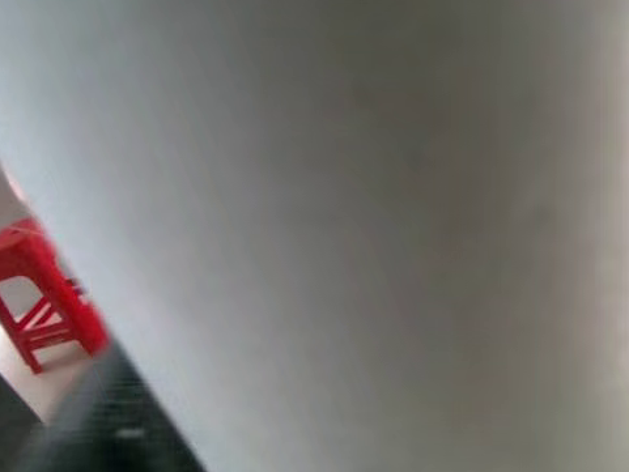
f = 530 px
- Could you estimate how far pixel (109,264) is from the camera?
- approx. 2.1 inches
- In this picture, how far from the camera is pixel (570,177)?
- approx. 1.8 inches
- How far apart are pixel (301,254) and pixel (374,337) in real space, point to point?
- approx. 0.4 inches
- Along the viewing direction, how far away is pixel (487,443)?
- approx. 2.2 inches
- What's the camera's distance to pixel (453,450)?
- approx. 2.2 inches
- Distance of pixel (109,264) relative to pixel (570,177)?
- approx. 1.8 inches
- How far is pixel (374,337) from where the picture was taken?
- approx. 2.0 inches
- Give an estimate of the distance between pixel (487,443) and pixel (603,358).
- approx. 0.6 inches
